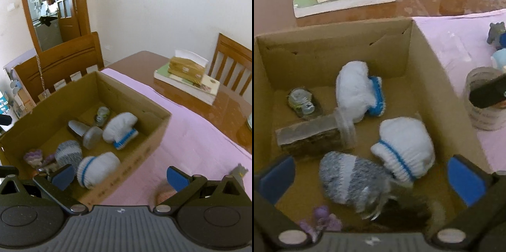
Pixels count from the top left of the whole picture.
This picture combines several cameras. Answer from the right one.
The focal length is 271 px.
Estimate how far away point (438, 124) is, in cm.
31.4
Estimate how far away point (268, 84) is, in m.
0.37
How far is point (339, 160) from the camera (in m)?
0.28
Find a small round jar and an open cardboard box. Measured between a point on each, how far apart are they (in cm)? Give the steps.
Small round jar: at (301, 100), depth ≈ 37.5 cm
Open cardboard box: at (335, 28), depth ≈ 34.4 cm
Difference in the image plane ≈ 10.9 cm
Depth difference = 37.5 - 34.4 = 3.1 cm
Straight-line distance = √(difference in the image plane² + depth difference²) = √(10.9² + 3.1²) = 11.3 cm
